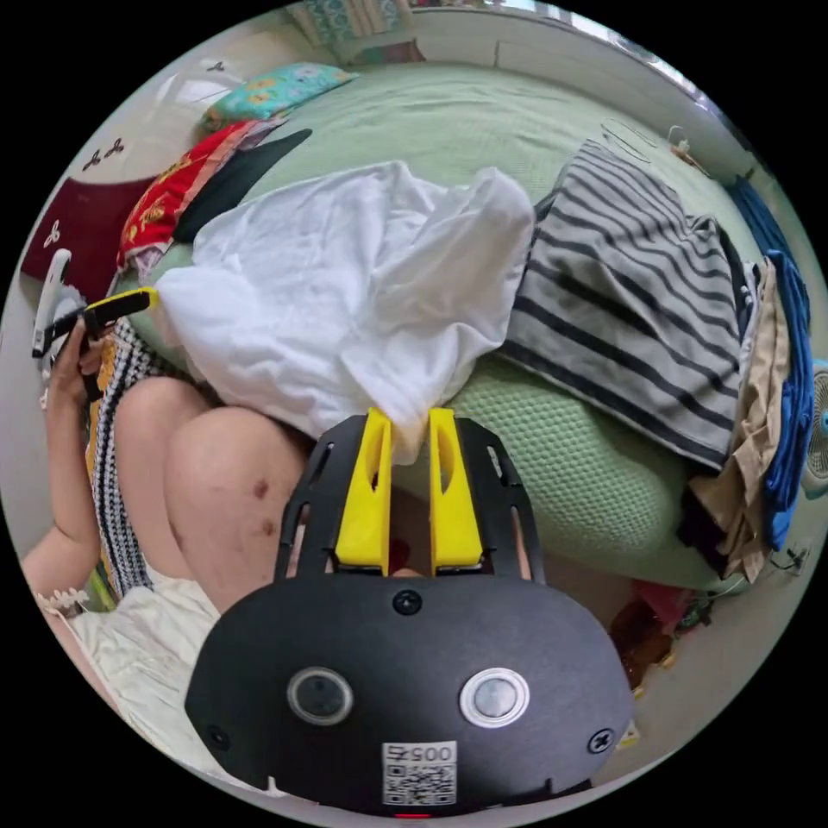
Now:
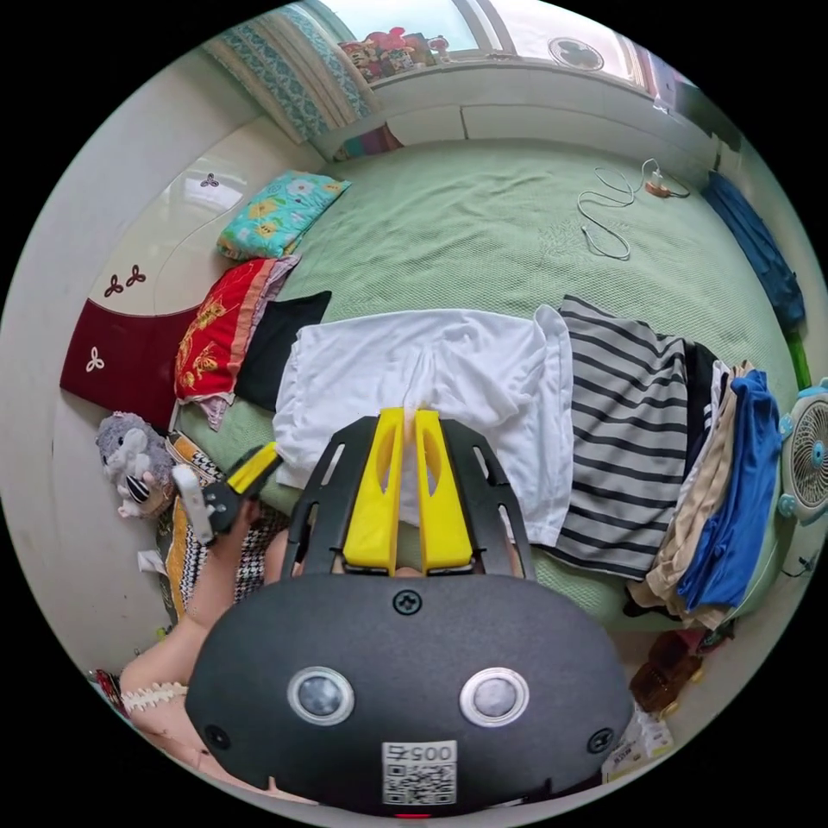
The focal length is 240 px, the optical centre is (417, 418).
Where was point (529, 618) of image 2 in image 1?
on the gripper
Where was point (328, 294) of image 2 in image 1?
[307, 132]
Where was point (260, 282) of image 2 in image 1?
[235, 137]
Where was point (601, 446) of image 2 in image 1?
[648, 254]
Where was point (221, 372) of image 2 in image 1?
[165, 220]
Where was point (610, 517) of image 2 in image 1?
[674, 353]
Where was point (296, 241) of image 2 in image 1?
[286, 111]
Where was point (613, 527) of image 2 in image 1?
[681, 367]
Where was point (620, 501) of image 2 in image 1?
[683, 332]
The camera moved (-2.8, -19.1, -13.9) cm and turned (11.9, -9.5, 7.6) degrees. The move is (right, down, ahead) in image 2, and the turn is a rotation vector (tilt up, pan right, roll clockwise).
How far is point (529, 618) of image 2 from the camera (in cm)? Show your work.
Same point in image 1: it moves with the camera, so can't triangulate
Depth by eye ≈ 4.0 cm
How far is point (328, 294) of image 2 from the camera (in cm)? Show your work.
Same point in image 1: (307, 132)
Lens distortion: too large to triangulate
Depth by eye ≈ 54.1 cm
